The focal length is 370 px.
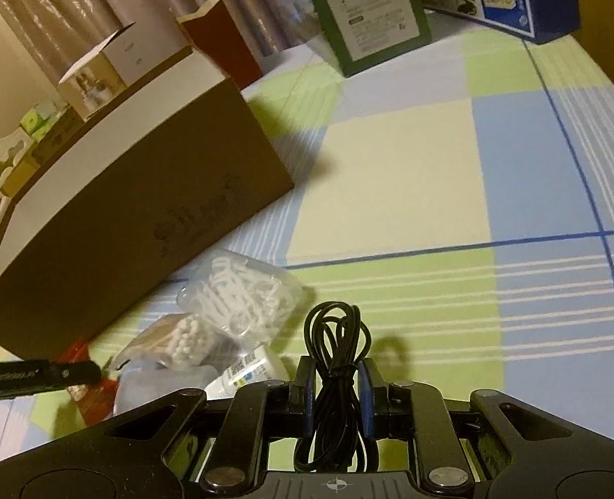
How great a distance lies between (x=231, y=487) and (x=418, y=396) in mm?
51

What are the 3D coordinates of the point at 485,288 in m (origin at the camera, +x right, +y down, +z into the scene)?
(0.105, 0.022, 0.205)

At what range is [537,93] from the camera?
0.942 feet

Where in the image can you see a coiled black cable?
[334, 331]

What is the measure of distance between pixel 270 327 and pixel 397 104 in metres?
0.256

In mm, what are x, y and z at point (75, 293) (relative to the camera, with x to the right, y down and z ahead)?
(-213, 36, 302)

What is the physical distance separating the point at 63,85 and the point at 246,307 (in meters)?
0.599

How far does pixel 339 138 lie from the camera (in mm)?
359

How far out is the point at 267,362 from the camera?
20.9cm

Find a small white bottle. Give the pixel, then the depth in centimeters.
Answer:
[245, 371], 20.9 centimeters

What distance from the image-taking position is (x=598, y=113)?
0.242 m

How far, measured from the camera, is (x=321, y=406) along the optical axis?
120 millimetres

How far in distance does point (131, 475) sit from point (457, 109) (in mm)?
354

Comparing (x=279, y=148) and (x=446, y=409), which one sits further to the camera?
(x=279, y=148)

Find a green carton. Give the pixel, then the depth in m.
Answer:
(362, 0), 0.367 m

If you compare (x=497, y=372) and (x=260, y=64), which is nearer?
(x=497, y=372)

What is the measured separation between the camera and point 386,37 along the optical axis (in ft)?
1.332

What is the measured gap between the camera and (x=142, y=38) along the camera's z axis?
0.585 metres

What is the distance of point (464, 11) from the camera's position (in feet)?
1.386

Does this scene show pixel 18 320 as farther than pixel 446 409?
Yes
